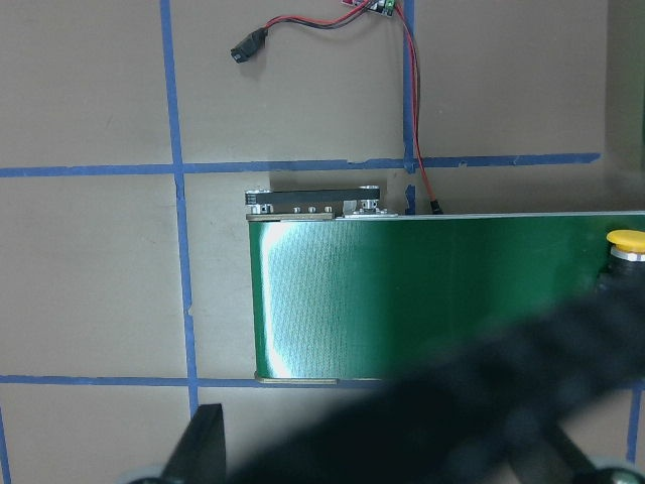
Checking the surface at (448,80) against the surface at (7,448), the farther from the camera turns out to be the surface at (7,448).
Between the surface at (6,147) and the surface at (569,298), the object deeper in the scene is the surface at (6,147).
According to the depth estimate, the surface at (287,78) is 46.8 cm from the camera.
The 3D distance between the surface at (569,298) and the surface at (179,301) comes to 38.9 cm.
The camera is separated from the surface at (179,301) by 51.3 cm.
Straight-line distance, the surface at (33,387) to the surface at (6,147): 27.5 cm.
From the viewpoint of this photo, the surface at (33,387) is 54.4 cm away.
